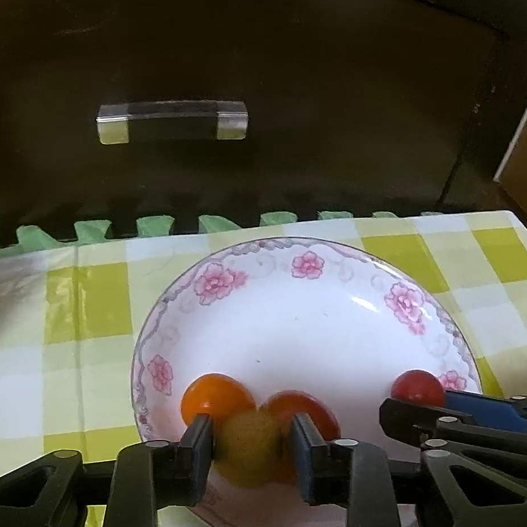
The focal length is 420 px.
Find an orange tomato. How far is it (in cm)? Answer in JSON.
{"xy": [219, 398], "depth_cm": 18.4}
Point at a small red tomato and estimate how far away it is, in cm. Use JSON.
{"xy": [416, 386], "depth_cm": 18.7}
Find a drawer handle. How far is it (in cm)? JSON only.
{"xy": [171, 120], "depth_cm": 22.7}
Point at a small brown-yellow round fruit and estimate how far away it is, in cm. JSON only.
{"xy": [249, 445], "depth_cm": 14.3}
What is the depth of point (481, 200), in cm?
33.8
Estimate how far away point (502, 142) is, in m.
0.287
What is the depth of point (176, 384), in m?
0.211
